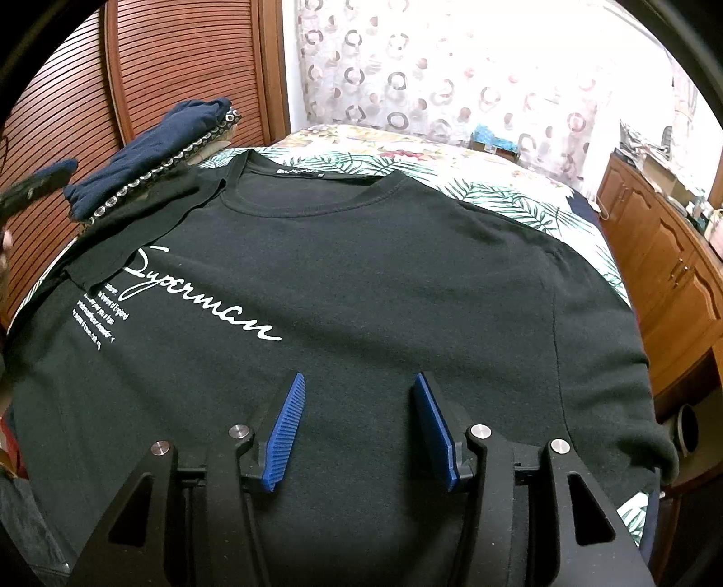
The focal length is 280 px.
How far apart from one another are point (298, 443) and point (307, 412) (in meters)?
0.013

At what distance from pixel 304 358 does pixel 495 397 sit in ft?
0.276

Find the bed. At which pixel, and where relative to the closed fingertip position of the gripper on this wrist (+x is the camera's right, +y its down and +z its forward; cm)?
[496,190], offset (14.2, -16.0, 12.1)

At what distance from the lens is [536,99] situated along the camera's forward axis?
1.104 metres

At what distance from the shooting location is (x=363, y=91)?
1523mm

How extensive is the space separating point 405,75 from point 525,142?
0.894 metres

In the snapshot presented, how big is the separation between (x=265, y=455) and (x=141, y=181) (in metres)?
0.331

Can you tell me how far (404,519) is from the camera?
0.261ft

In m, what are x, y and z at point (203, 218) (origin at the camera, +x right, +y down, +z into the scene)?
(-0.138, -0.079, 0.210)

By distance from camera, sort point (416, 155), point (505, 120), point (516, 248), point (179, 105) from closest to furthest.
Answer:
point (516, 248) → point (179, 105) → point (416, 155) → point (505, 120)

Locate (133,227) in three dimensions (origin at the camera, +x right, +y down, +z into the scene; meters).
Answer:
(-0.223, -0.080, 0.201)

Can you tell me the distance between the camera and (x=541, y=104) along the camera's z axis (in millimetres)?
1111

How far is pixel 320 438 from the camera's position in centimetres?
9.8

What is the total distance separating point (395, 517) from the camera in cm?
8.0

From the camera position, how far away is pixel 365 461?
0.305ft

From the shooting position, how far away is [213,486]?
0.051 meters

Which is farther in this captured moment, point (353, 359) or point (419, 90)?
point (419, 90)

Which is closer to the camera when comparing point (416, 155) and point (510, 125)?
point (416, 155)
